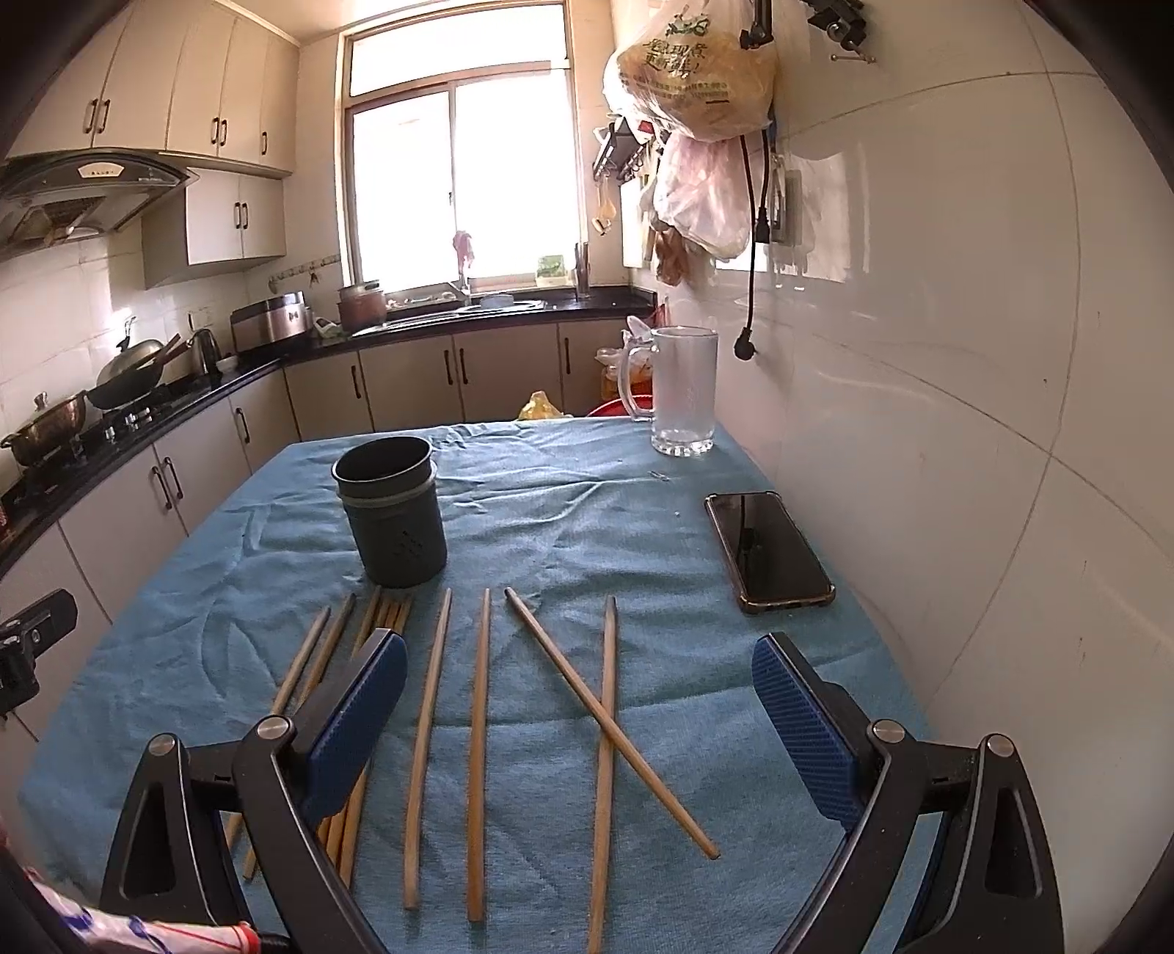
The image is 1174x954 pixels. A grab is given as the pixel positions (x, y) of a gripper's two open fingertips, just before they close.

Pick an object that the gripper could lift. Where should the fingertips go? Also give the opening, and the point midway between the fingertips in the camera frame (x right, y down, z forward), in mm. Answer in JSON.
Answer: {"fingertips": [[569, 718], [618, 695]], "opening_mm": 32, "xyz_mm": [9, 115, 242]}

